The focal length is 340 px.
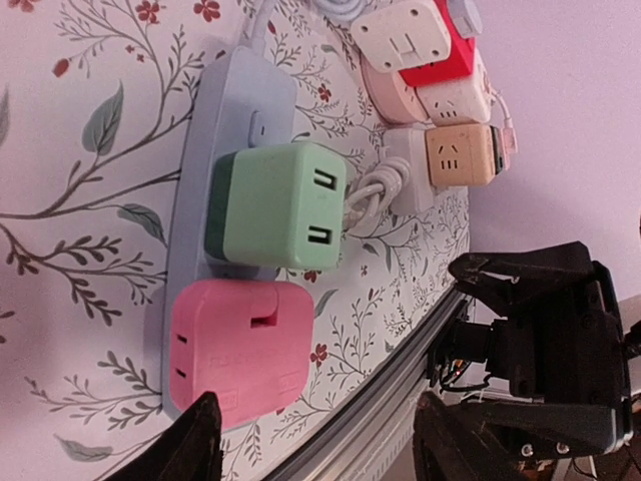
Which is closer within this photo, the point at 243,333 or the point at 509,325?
the point at 243,333

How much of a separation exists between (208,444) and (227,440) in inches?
4.20

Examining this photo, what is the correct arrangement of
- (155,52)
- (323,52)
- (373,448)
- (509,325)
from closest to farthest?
(155,52) → (509,325) → (323,52) → (373,448)

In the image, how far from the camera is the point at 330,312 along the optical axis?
241 millimetres

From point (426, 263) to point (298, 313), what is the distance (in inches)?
11.54

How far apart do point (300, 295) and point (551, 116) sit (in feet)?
2.086

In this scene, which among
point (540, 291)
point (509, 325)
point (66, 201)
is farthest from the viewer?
point (509, 325)

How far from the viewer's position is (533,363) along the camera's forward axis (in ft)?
0.506

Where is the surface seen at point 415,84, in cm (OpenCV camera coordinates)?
(8.5, -13.1, 26.8)

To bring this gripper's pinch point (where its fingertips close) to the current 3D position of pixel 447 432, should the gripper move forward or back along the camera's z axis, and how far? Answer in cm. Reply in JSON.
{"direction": "back", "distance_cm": 2.4}

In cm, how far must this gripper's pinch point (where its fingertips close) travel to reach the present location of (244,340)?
4.1

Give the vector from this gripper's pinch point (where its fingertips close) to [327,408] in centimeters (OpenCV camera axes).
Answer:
(0.7, 8.1, 15.0)

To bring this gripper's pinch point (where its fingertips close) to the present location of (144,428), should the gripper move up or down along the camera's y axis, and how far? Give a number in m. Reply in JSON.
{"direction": "down", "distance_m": 0.036}

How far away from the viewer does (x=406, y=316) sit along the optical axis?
0.357 meters

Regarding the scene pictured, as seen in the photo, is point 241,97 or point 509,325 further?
point 509,325

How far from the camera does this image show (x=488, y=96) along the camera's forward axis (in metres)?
0.275

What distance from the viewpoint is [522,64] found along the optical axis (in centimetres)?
52.7

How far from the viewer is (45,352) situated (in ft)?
0.311

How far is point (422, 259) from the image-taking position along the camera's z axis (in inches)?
15.33

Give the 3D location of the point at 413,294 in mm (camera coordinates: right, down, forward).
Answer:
(108, 66, 371)

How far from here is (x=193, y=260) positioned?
124 millimetres

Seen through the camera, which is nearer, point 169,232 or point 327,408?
point 169,232

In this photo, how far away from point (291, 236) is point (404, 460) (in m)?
0.451

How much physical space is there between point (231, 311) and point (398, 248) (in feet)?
0.796

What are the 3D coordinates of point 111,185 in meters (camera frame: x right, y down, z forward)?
(-0.081, -0.020, 0.118)

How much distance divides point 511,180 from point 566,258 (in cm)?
52.9

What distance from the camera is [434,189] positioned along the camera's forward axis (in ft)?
1.066
